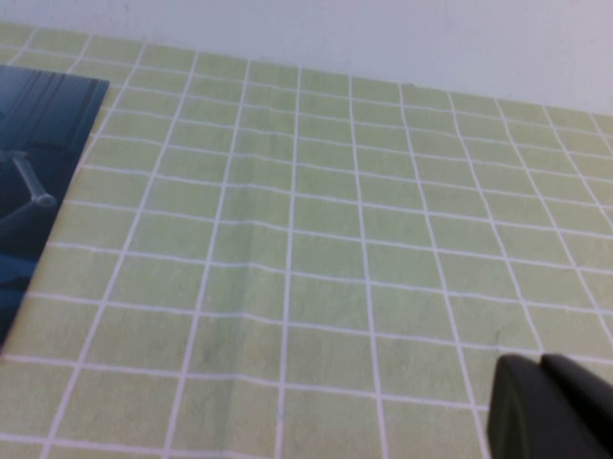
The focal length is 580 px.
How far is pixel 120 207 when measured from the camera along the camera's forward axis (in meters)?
0.368

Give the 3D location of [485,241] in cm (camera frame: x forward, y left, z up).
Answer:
(39.9, -12.4, 0.1)

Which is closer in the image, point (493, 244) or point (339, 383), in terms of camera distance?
point (339, 383)

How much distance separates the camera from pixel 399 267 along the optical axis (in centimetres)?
36.6

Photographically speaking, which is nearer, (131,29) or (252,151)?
(252,151)

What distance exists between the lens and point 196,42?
552 mm

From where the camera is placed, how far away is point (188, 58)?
0.538m

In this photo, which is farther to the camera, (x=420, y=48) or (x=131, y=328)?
(x=420, y=48)

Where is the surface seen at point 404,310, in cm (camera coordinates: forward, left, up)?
(33.8, -5.8, -4.0)

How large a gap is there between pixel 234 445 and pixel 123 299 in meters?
0.103

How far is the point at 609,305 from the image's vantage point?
0.369m

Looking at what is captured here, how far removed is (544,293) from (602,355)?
0.050 m

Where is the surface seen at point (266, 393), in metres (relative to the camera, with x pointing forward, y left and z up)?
(0.281, 0.018, -0.073)

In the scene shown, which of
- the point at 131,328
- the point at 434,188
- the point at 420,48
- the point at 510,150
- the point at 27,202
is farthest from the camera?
the point at 420,48

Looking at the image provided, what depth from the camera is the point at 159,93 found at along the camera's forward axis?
48.4 cm

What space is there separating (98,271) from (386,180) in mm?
220

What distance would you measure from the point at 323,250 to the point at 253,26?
27.4 cm

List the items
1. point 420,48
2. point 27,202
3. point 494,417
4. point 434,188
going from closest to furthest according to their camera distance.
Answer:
point 494,417 < point 27,202 < point 434,188 < point 420,48

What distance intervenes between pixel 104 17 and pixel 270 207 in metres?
0.285

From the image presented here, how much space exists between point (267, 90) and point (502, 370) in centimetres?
44.2

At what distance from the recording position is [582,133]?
547mm

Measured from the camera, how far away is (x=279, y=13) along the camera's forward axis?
531mm

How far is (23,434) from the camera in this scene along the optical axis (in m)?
0.248
